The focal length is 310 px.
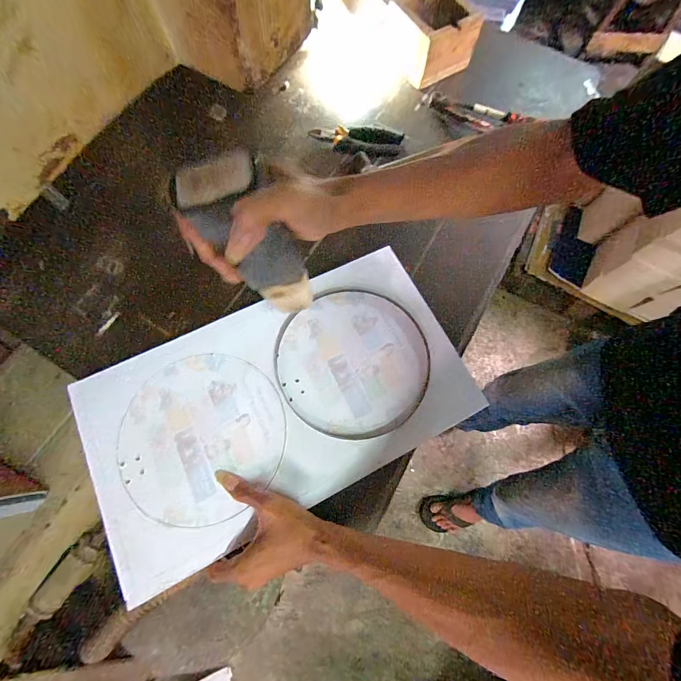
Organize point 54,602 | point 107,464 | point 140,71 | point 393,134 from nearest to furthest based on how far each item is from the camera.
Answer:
1. point 140,71
2. point 107,464
3. point 393,134
4. point 54,602

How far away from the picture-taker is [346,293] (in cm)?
43.7

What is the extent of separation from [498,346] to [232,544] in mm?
1229

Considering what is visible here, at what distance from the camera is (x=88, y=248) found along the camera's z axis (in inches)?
16.30

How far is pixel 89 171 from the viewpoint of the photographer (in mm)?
370

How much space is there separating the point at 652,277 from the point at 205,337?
1358 mm

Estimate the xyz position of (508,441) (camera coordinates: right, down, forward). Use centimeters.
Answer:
(62.1, 37.5, 115.7)

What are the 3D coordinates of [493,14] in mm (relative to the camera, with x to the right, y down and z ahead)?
(671, -1435, 1377)

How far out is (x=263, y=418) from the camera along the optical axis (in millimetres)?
386

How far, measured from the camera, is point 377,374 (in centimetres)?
40.6

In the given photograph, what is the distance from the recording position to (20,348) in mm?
396

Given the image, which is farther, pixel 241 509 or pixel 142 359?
pixel 142 359

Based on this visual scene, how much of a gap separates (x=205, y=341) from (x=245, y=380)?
7.9 cm

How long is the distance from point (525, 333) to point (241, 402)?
4.051ft

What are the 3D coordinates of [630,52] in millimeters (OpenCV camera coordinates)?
(1609, -1598, 1736)

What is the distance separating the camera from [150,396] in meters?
0.39

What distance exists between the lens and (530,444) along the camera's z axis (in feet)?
3.73

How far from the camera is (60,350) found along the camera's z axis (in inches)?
16.57

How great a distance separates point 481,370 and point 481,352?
0.08 m

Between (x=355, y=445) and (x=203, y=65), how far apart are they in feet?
1.48

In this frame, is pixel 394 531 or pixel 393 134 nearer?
pixel 393 134

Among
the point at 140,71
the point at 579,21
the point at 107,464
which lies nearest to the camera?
the point at 140,71

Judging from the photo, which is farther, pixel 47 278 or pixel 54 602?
pixel 54 602
